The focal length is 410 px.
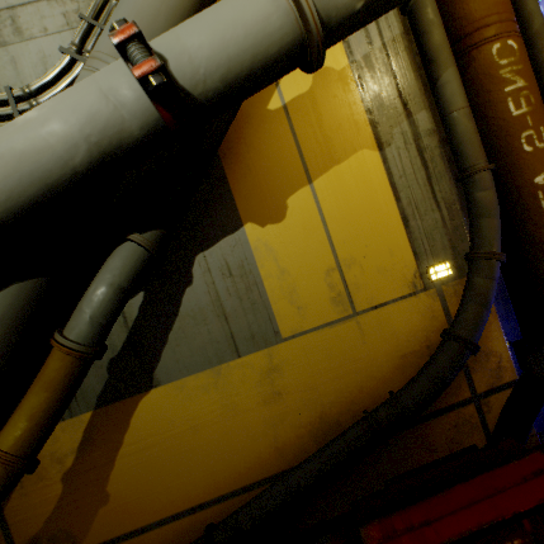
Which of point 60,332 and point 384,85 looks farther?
point 384,85

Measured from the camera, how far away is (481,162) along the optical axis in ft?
10.4

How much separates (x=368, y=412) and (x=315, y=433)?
0.53m

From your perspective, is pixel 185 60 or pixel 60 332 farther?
pixel 60 332

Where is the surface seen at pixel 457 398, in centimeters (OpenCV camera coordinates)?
(164, 112, 337)

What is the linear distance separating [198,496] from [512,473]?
2404 mm

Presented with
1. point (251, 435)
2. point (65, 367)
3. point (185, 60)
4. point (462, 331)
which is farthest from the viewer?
point (251, 435)

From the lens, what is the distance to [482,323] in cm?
311

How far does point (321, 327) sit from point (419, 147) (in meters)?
1.79

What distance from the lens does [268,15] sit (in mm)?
2269

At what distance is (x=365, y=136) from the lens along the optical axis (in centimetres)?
347

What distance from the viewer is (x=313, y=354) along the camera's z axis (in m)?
3.40

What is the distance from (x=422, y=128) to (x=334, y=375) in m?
2.29

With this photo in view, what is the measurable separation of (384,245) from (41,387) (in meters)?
2.67

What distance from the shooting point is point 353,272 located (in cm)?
342

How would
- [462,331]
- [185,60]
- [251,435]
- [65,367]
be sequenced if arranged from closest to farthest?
[185,60] < [65,367] < [462,331] < [251,435]

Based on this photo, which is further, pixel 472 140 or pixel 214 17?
pixel 472 140

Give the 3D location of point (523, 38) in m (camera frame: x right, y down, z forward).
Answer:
(2.39, -2.21, 3.63)

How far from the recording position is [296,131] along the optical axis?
3.48 m

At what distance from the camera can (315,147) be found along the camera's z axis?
11.4 feet

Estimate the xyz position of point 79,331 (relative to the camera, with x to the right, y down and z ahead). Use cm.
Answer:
(-119, 38, 272)

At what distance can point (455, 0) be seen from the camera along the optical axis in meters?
3.31

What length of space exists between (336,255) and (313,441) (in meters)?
1.59
